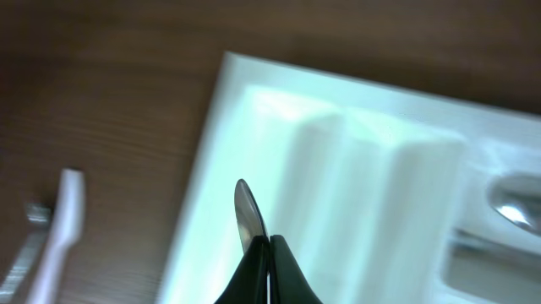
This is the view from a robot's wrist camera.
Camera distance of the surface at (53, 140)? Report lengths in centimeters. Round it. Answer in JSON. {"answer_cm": 31}
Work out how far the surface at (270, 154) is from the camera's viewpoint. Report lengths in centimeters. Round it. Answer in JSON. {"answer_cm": 25}
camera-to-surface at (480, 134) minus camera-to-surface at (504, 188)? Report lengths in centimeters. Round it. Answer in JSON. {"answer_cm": -3}
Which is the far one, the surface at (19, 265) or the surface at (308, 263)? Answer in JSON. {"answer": "surface at (19, 265)"}
